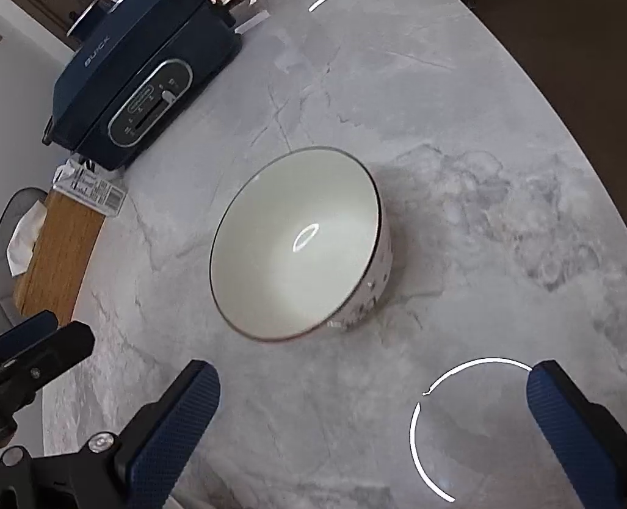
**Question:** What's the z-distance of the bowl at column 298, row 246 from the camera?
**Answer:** I'd say 0.233 metres.

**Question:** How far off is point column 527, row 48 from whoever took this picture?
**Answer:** Estimated at 1.109 metres.

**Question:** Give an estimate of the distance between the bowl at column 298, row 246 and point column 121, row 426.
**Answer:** The distance is about 0.270 metres.

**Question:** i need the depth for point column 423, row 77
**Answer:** Roughly 0.260 metres from the viewpoint.

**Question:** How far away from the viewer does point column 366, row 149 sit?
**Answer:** Maybe 0.261 metres.

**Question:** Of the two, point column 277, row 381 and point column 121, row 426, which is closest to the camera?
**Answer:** Point column 277, row 381 is closer.

